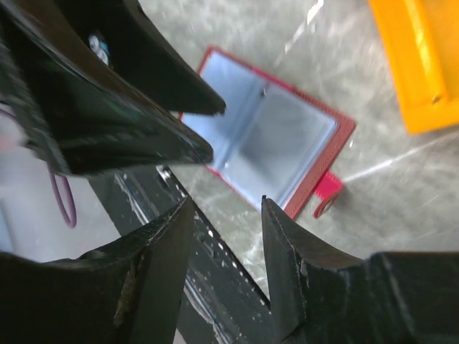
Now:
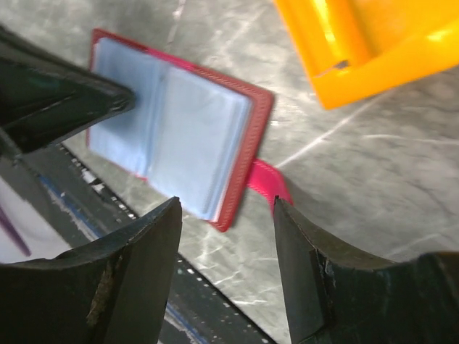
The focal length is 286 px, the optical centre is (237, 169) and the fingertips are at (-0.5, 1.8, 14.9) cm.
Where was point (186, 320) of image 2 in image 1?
[215, 314]
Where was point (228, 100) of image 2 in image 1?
[316, 119]
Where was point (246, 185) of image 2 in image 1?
[313, 192]
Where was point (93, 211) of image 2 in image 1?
[150, 195]
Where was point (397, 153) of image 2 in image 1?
[454, 184]
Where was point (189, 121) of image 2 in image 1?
[278, 131]
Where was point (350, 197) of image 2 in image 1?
[406, 215]
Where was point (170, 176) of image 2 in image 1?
[245, 173]
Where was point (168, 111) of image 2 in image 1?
[260, 120]
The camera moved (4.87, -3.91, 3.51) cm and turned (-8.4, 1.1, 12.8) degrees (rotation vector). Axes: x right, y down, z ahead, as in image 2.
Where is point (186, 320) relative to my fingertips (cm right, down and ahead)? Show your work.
In image 1: (215, 314)
Lens distortion: small
Without the rotation = (215, 314) rotated by (8.4, -1.1, -12.8) degrees = (237, 267)
Disparity in y = 267 − 320 = -53 px
Pixels from centre = 267 − 169 = 98 px
Depth = (focal length × move down − pixels from centre × move ahead) ÷ disparity = (286 × (-3.91) − 98 × 3.51) ÷ (-53) = (-1118.26 − 343.98) ÷ (-53) = -1462.24 ÷ (-53) = 27.6 cm
Right of the camera ≈ -4.9 cm
Down from the camera ≈ 14.8 cm
From the fingertips = (right, down, depth) − fingertips = (-4.9, 14.8, 27.6) − (-0.5, 1.8, 14.9) = (-4.4, 13.0, 12.7) cm
Between the fingers? no
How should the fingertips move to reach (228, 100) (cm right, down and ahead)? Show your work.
In image 1: (316, 119)
Lens distortion: small
Without the rotation = (316, 119) rotated by (8.4, -1.1, -12.8) degrees = (295, 58)
Disparity in x = 295 − 228 = 67 px
Pixels from centre = 295 − 237 = 58 px
Depth = (focal length × move right − pixels from centre × move ahead) ÷ disparity = (286 × 4.87 − 58 × 3.51) ÷ 67 = (1392.82 − 203.58) ÷ 67 = 1189.24 ÷ 67 = 17.7 cm
Right of the camera = (x − centre x) × depth ÷ focal length = (228 − 237) × 17.7 ÷ 286 = -0.6 cm
Down from the camera = (y − centre y) × depth ÷ focal length = (100 − 169) × 17.7 ÷ 286 = -4.3 cm
From the fingertips = (right, down, depth) − fingertips = (-0.6, -4.3, 17.7) − (-0.5, 1.8, 14.9) = (-0.1, -6.1, 2.8) cm
Between the fingers? no
